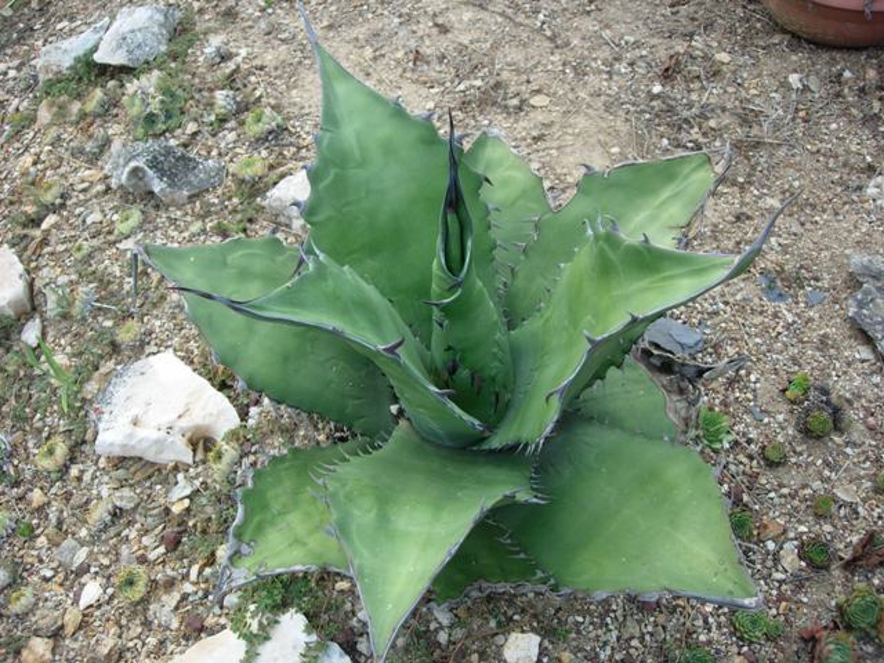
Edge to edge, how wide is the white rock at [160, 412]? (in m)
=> 0.16 m
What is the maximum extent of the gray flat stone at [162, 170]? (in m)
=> 0.17 m
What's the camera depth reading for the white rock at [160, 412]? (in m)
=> 1.58 m
